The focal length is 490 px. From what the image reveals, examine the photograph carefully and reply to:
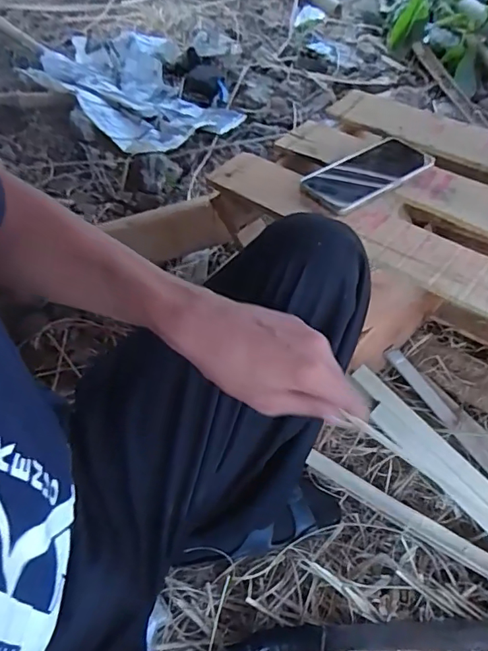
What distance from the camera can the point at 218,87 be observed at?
4.505 ft

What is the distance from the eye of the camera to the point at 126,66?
4.577ft

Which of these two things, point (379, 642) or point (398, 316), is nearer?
point (379, 642)

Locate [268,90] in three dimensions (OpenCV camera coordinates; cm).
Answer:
(9.1, -56.2, 137.6)

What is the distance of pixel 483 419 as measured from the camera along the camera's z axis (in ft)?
2.234

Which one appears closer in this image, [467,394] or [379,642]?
[379,642]

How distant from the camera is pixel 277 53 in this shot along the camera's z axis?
150.3cm

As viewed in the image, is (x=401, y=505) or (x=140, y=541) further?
(x=401, y=505)

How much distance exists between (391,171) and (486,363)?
1.153 feet

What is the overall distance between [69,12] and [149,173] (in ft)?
2.389

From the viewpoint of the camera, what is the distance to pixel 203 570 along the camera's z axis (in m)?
0.623

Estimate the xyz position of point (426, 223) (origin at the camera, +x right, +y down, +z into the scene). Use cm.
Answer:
(21.7, -10.6, 56.2)

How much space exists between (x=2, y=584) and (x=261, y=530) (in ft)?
1.266

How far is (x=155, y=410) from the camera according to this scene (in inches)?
18.76

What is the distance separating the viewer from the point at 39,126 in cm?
126.7

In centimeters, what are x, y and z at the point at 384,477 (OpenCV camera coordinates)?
(21.6, 23.6, 67.0)

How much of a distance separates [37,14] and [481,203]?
57.01 inches

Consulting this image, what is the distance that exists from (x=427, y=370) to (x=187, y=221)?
0.488 meters

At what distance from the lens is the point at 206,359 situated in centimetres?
34.2

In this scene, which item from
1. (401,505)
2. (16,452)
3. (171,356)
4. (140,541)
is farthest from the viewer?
(401,505)

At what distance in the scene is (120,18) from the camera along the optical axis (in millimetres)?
1564

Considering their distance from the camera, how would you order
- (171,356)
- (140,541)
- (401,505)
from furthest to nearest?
(401,505) > (171,356) > (140,541)

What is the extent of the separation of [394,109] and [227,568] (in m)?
0.682
